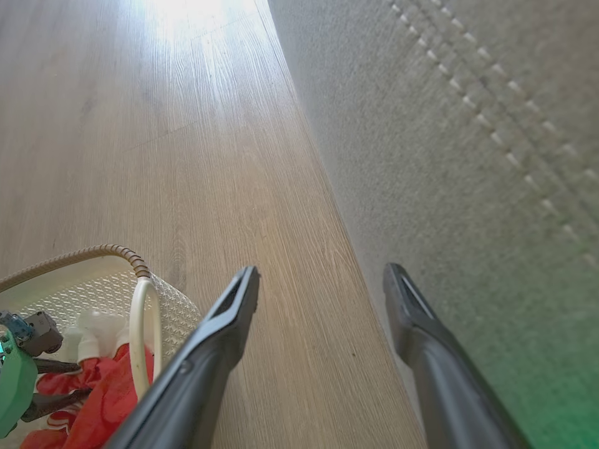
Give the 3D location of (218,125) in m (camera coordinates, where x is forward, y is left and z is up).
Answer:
(0.595, 0.153, 0.187)

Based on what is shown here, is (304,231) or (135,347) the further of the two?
(304,231)

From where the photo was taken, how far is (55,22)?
1.073m

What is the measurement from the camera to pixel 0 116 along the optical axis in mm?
860

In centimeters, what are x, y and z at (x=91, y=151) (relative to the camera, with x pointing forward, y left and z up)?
(66.5, 43.5, 15.2)

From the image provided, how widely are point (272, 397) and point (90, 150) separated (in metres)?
0.621

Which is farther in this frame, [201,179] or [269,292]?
[201,179]

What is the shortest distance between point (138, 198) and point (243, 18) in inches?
20.32

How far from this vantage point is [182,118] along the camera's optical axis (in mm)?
632

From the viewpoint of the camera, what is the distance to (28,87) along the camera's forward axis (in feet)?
2.934

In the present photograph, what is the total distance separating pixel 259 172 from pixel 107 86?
1.760 feet

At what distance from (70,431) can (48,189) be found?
1.713 feet

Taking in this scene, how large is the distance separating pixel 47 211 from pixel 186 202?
1.040ft

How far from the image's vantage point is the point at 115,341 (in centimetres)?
38.2

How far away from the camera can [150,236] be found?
20.37 inches

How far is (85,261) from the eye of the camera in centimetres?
33.3

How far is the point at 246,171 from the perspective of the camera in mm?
528

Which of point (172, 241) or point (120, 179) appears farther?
point (120, 179)

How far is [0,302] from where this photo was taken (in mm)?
346

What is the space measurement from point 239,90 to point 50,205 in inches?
17.21

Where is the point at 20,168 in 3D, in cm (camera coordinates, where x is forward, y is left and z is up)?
(71.5, 62.9, 12.6)

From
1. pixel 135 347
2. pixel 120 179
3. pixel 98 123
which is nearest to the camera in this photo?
pixel 135 347

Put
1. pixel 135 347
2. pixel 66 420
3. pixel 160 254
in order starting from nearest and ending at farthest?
1. pixel 135 347
2. pixel 66 420
3. pixel 160 254
